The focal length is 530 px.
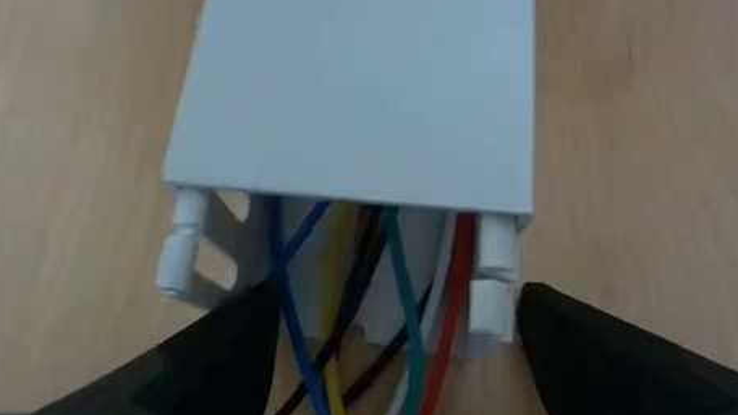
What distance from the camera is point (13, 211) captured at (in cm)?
12.5

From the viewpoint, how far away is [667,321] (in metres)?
0.110

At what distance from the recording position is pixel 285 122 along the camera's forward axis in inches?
2.91

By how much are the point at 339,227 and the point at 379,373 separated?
0.106 ft

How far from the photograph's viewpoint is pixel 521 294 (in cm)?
11.2

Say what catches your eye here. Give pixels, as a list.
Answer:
- cables (415, 355)

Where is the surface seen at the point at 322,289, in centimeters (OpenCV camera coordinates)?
(-1.0, 1.8, 11.2)

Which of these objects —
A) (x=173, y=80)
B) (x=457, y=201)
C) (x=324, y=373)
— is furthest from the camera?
(x=173, y=80)

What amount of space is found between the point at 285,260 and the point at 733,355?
9.4cm

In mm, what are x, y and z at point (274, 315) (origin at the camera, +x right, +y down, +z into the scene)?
(-18, 21, 100)

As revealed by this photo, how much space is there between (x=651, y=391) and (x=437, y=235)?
5.4cm

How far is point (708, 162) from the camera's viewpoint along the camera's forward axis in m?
0.120

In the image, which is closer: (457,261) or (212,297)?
(212,297)

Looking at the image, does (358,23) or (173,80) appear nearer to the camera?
(358,23)

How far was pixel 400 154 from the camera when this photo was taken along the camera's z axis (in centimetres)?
7.1

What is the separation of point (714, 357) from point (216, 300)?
99mm

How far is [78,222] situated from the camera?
123 millimetres

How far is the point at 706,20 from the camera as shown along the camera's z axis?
133 millimetres
